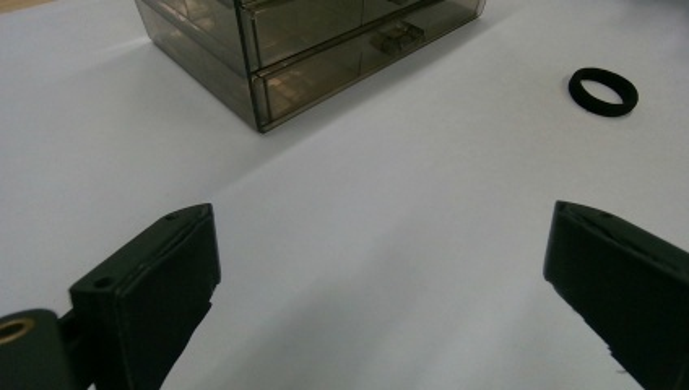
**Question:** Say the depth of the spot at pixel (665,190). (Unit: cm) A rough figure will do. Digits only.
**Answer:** 19

